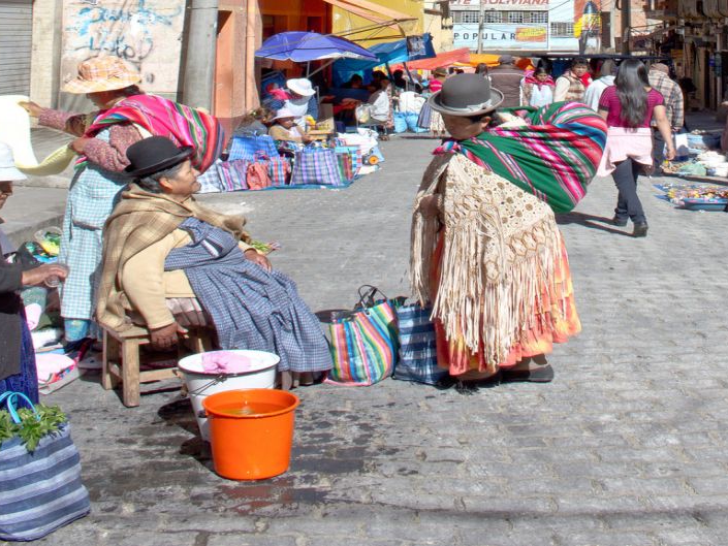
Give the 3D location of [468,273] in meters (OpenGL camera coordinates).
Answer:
(0.50, 0.00, -5.38)

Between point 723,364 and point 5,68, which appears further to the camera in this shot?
point 5,68

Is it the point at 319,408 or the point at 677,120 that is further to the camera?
the point at 677,120

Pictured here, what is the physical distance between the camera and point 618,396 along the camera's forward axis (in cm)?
563

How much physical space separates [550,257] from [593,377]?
0.82m

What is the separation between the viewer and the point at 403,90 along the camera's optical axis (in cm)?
2869

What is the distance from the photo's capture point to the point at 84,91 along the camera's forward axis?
5.99 metres

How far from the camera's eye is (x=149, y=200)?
5.33m

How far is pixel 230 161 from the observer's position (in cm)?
1441

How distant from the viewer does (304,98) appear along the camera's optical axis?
58.5ft

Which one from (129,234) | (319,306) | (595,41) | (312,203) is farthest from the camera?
(595,41)

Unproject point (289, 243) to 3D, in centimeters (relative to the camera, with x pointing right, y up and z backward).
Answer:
(-67, 27, -1011)

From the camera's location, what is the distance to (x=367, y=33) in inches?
989

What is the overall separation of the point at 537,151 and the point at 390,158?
518 inches

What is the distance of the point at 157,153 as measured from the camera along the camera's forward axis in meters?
5.28

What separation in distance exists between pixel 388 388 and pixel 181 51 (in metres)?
11.3

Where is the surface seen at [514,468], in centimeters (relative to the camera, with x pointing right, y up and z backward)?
(63, -82, -469)

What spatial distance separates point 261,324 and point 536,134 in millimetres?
1649

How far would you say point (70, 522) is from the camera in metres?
4.15

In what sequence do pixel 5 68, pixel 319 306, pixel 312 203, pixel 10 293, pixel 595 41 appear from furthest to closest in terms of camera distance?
1. pixel 595 41
2. pixel 5 68
3. pixel 312 203
4. pixel 319 306
5. pixel 10 293

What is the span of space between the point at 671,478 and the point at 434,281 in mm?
1621

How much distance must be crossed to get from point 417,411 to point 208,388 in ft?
3.70

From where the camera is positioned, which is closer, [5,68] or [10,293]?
[10,293]
